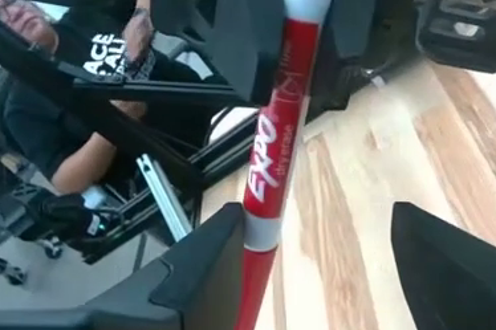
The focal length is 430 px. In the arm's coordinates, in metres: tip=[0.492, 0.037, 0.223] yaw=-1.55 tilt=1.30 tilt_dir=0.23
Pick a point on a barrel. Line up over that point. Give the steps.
Barrel: at (279, 113)
Spot straight below the gripper: (318, 214)
Error right in the image ≈ 0.007 m (measured parallel to the ground, though from here the point appears left of the landing spot)
Error up in the image ≈ 0.007 m
Image right, in the arm's axes = (cos(yaw), sin(yaw)) = (cos(-1.55), sin(-1.55)) = (0.021, -1.000)
Image up, in the arm's axes = (-sin(yaw), cos(yaw)) = (1.000, 0.021)
Move = error right × image right + error up × image up = 0.007 × (0.021, -1.000) + 0.007 × (1.000, 0.021) = (0.007, -0.007) m
New position = tip + move = (0.492, 0.037) + (0.007, -0.007) = (0.499, 0.030) m
Length of the move = √(0.007² + (-0.007)²) = 0.010 m
Already lined up (within 0.02 m)? 0.010 < 0.02, so yes
